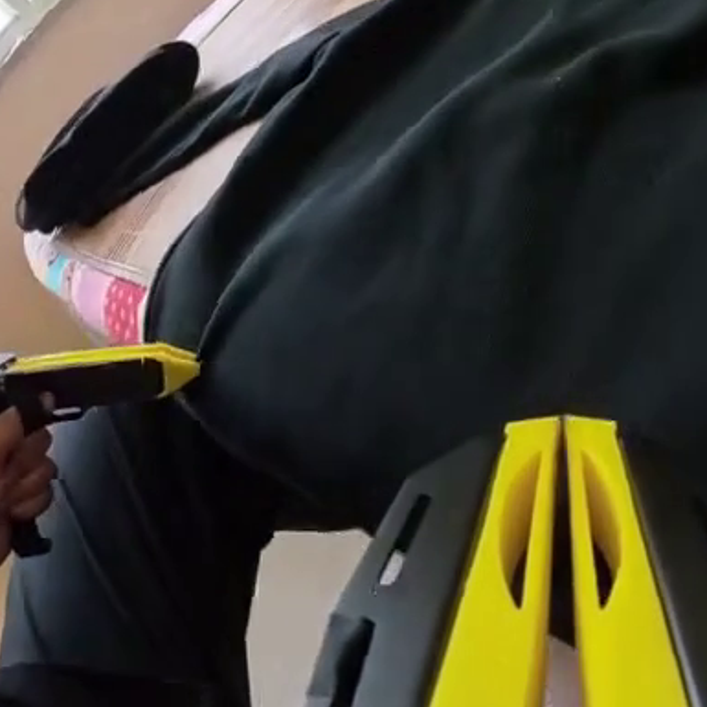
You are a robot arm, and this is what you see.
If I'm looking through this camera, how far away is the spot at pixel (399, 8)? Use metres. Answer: About 0.377 metres.
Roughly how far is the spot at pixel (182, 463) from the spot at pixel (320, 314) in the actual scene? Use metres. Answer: Roughly 0.250 metres in a straight line.
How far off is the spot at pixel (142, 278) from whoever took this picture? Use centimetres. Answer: The spot at pixel (142, 278) sits about 46.4 centimetres away.
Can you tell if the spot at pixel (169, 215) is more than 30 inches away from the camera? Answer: no
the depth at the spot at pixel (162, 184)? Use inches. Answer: Close to 22.2 inches.
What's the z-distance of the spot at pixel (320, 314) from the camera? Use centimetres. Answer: The depth is 25.8 centimetres.
